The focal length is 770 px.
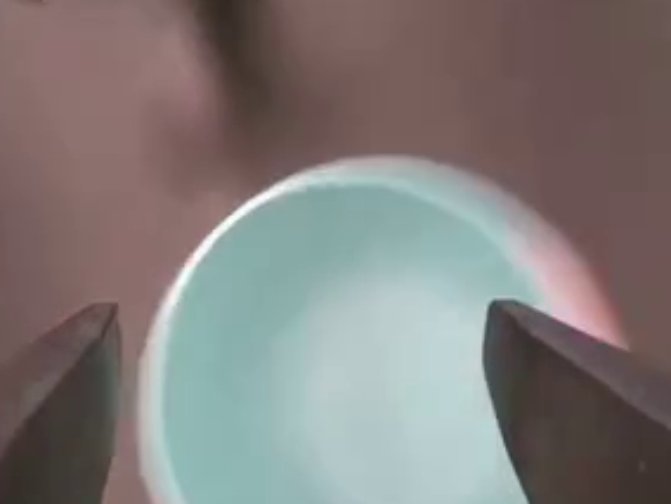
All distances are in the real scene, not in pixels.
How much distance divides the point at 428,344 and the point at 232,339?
3.19 inches

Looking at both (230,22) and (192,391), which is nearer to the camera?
(192,391)

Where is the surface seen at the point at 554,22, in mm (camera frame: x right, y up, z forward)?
(133, 142, 483)

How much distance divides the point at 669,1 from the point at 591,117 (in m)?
0.087

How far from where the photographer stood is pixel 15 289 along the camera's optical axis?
19.18 inches

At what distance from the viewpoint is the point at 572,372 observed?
0.088 metres

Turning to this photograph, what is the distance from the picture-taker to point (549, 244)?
1.490ft

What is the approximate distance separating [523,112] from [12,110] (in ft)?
1.129

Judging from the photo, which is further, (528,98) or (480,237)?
(528,98)

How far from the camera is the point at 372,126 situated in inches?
19.00

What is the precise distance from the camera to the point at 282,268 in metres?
0.311

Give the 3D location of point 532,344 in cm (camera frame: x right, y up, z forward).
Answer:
(2.3, -1.1, 9.7)

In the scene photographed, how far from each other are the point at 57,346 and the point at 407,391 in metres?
0.247

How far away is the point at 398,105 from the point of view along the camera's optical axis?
48.3 cm

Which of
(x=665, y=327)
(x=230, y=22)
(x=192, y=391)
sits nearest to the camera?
(x=192, y=391)

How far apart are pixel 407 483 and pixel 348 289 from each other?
8.0cm

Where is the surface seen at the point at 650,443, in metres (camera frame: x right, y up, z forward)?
(0.029, -0.018, 0.076)

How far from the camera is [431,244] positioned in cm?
32.0

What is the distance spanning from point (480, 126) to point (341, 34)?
0.359 feet

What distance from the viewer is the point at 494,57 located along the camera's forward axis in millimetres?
482

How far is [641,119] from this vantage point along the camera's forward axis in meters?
0.464

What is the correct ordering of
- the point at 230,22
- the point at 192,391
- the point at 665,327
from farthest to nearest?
the point at 230,22 > the point at 665,327 > the point at 192,391
